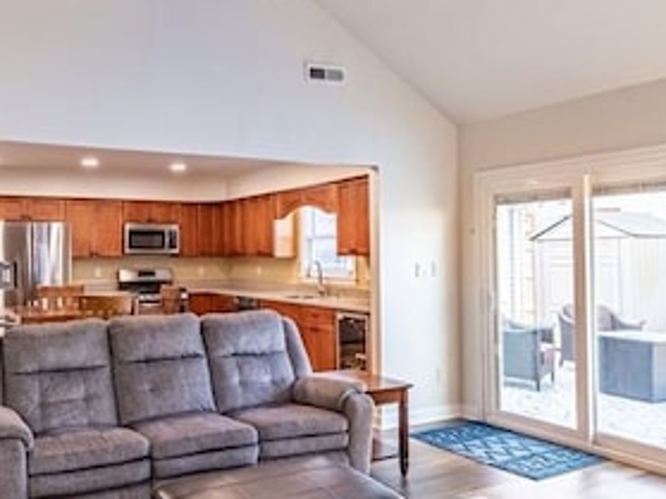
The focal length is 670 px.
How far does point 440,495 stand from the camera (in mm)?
3979

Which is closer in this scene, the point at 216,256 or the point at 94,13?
the point at 94,13

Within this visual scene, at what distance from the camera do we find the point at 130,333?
3.82m

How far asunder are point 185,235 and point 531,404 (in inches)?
187

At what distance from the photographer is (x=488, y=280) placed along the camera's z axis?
229 inches

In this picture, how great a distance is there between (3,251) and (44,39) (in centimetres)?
374

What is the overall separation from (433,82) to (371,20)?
2.51 feet

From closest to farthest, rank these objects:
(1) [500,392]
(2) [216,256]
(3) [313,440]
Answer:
(3) [313,440]
(1) [500,392]
(2) [216,256]

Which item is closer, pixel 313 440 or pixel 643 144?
pixel 313 440

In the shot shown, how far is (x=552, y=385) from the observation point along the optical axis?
17.8 ft

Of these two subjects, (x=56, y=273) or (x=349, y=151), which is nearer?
(x=349, y=151)

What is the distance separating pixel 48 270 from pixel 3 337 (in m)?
4.02

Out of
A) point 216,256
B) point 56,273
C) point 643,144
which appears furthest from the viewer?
point 216,256

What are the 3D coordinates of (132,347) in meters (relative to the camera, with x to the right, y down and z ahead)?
(-1.18, 0.57, 3.79)

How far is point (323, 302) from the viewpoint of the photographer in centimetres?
644

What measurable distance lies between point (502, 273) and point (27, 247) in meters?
4.95

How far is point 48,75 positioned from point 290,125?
1.76m

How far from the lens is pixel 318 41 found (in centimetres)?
522

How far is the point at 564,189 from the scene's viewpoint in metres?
5.25

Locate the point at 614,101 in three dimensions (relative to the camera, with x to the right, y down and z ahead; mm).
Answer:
(1899, -1006, 4913)

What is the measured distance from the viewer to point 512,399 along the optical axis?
5.64 metres

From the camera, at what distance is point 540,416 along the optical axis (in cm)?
541

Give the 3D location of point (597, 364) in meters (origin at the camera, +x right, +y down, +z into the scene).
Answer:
(1.88, 0.84, 5.08)
